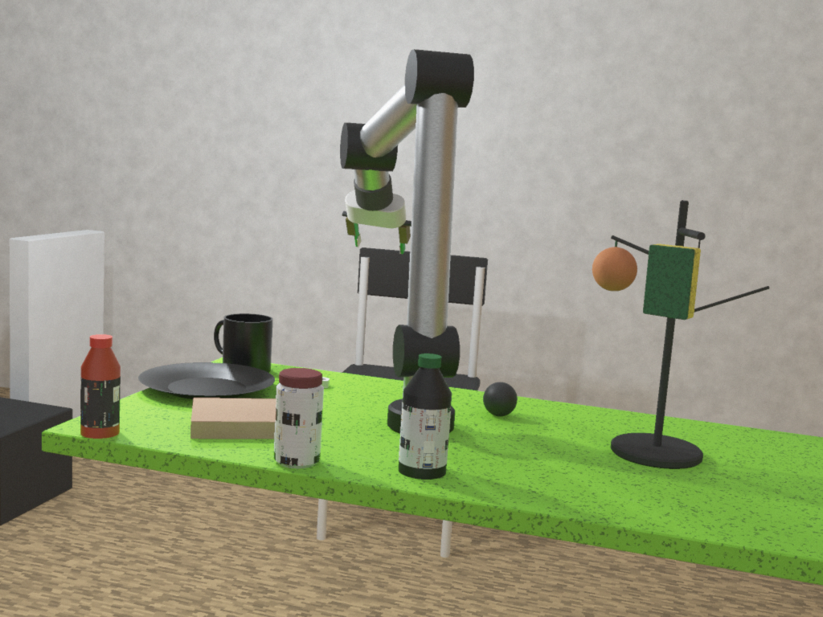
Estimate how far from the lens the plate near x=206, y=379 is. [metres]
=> 1.67
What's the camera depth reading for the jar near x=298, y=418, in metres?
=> 1.24
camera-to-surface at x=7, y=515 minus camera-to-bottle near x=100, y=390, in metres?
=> 1.54
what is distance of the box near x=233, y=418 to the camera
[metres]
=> 1.37
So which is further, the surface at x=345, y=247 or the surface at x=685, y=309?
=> surface at x=345, y=247
